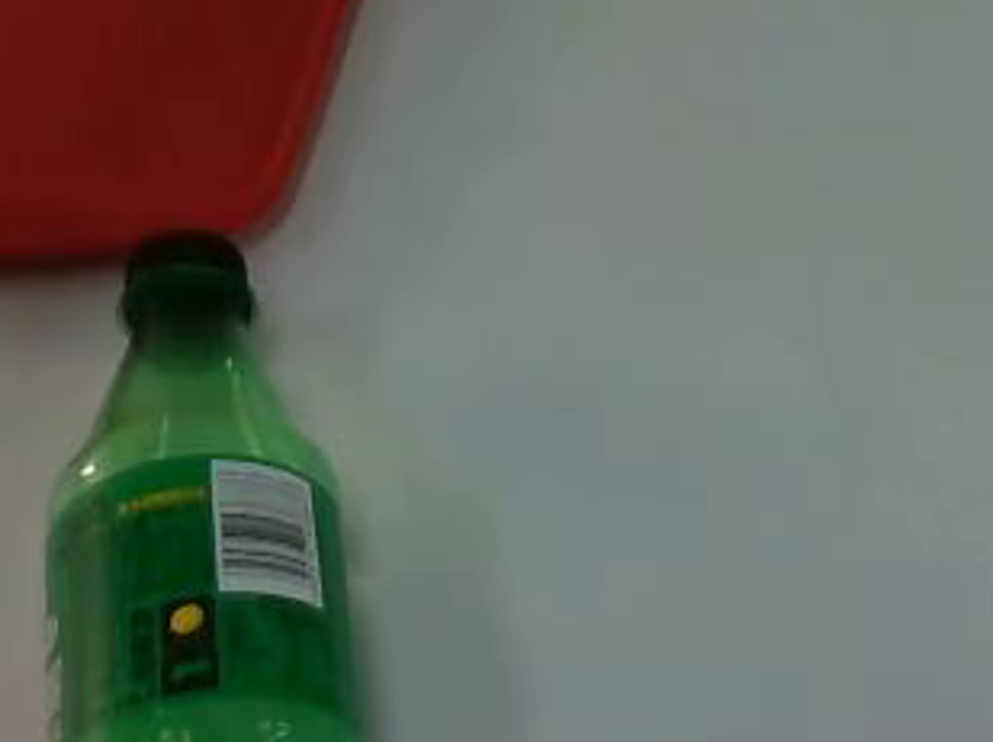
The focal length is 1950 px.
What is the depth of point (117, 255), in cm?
51.3
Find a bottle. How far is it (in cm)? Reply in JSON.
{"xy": [204, 698], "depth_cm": 37.3}
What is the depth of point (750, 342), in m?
0.501
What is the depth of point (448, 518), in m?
0.467
